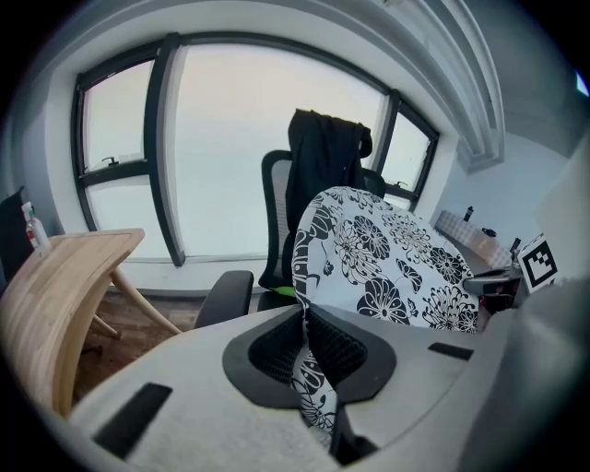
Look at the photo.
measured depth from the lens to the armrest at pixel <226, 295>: 23.5 cm.
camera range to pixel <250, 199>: 97.8 cm.
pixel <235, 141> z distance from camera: 75.2 cm.
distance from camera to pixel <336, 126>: 47.2 cm.
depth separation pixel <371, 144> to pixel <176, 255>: 43.5 cm.
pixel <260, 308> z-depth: 48.7 cm.
